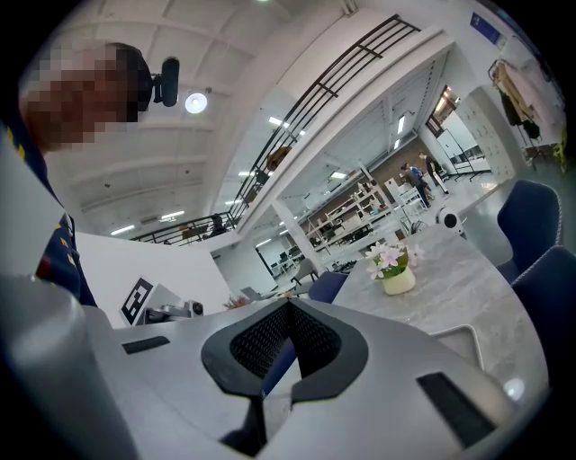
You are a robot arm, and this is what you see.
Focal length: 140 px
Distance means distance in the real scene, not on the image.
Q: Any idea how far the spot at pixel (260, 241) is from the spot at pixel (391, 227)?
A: About 15.1 ft.
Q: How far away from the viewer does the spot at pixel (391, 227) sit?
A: About 7.6 ft.
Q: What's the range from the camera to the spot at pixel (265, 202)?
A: About 12.0 ft.
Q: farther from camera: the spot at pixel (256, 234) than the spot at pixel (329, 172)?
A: Yes.
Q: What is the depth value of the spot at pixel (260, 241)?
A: About 18.4 ft.
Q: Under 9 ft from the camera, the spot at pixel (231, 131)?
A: No.
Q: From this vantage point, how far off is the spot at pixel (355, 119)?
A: About 6.0 ft.
